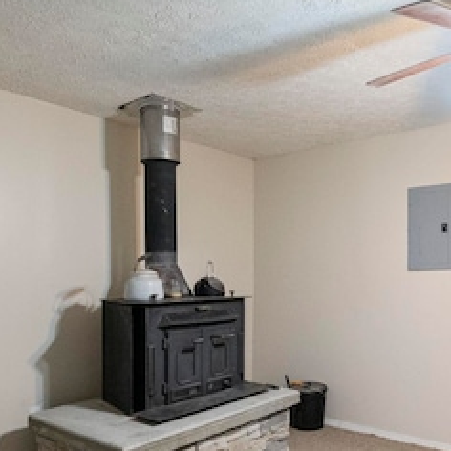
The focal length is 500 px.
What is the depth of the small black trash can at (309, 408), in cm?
386.3
